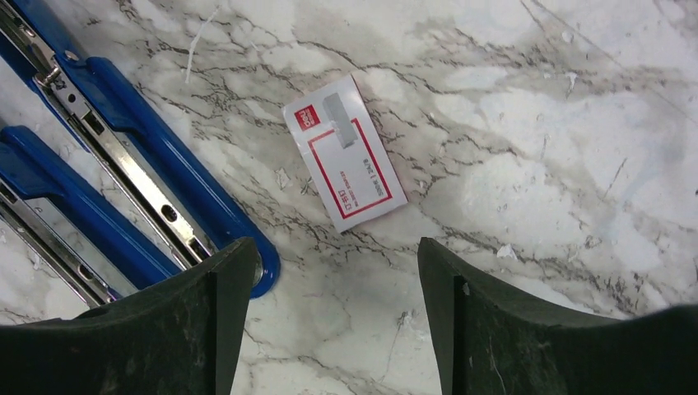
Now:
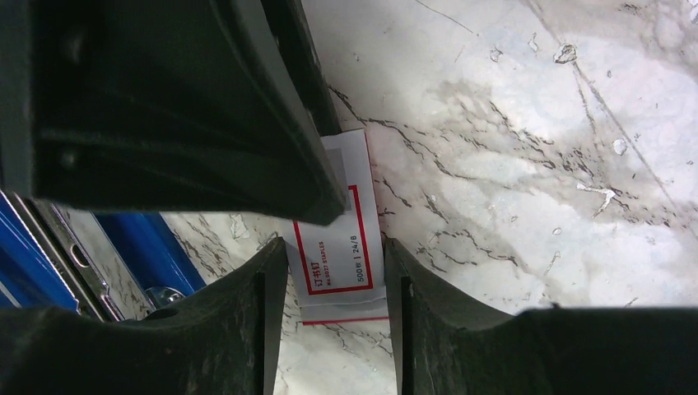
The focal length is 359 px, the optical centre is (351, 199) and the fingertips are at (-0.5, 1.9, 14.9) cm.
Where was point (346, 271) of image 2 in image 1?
[367, 190]
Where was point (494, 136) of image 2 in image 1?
[466, 54]
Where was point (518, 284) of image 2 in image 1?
[522, 170]
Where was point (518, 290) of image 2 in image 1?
[523, 176]
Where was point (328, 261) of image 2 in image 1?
[351, 186]
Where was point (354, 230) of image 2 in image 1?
[364, 154]
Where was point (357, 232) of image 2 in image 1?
[367, 155]
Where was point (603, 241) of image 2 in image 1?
[581, 116]
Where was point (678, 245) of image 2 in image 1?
[644, 104]
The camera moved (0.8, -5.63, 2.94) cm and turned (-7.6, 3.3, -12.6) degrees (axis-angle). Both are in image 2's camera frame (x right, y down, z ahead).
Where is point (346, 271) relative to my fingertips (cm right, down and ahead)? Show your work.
In image 1: (367, 190)
Lens distortion: small
Corrected for the turn = (367, 190) rotated by (7.6, -3.3, 12.6) degrees = (353, 144)
Parallax in y = 144 - 271 = -127 px
Pixels from centre = 144 - 199 = -55 px
Depth = (focal length * move down - pixels from centre * move ahead) / parallax = (359 * (-5.63) - (-55) * 2.94) / (-127) = (-2021.17 - (-161.7)) / (-127) = -1859.47 / (-127) = 14.6 cm
Right of the camera = (x - centre x) * depth / focal length = (346 - 351) * 14.6 / 359 = -0.2 cm
Down from the camera = (y - centre y) * depth / focal length = (271 - 199) * 14.6 / 359 = 2.9 cm
From the fingertips = (right, down, depth) - fingertips = (-0.2, 2.9, 14.6) - (-0.5, 1.9, 14.9) = (0.3, 1.0, -0.3) cm
Between the fingers? yes
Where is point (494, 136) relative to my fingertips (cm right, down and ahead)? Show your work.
In image 1: (466, 54)
Lens distortion: small
Corrected for the turn = (466, 54) rotated by (7.6, -3.3, 12.6) degrees = (485, 27)
Parallax in y = 27 - 136 = -109 px
Pixels from centre = 27 - 199 = -172 px
Depth = (focal length * move down - pixels from centre * move ahead) / parallax = (359 * (-5.63) - (-172) * 2.94) / (-109) = (-2021.17 - (-505.68)) / (-109) = -1515.49 / (-109) = 13.9 cm
Right of the camera = (x - centre x) * depth / focal length = (494 - 351) * 13.9 / 359 = 5.5 cm
Down from the camera = (y - centre y) * depth / focal length = (136 - 199) * 13.9 / 359 = -2.4 cm
From the fingertips = (right, down, depth) - fingertips = (5.5, -2.4, 13.9) - (-0.5, 1.9, 14.9) = (6.0, -4.3, -1.0) cm
Between the fingers? no
